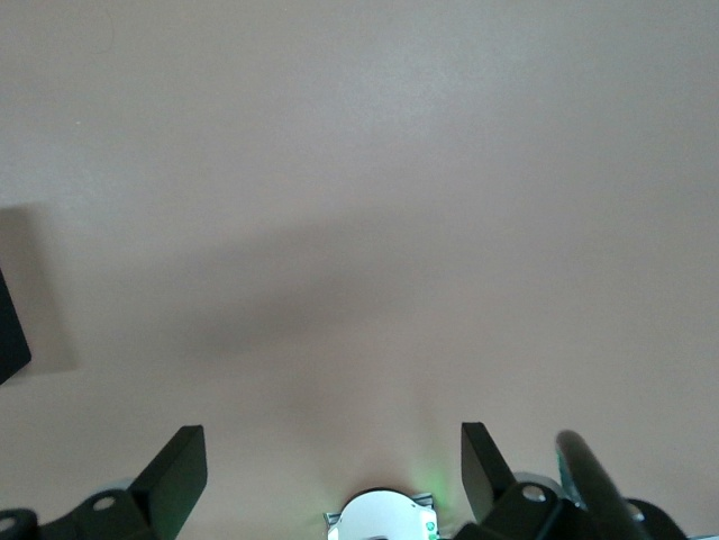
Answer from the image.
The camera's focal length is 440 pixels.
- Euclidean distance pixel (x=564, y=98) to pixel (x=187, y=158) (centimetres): 50.1
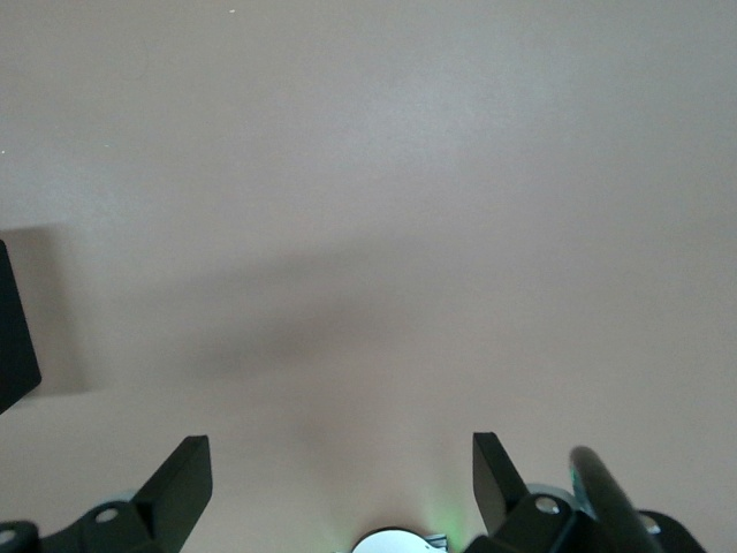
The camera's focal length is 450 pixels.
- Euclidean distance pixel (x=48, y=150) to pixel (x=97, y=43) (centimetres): 15.3
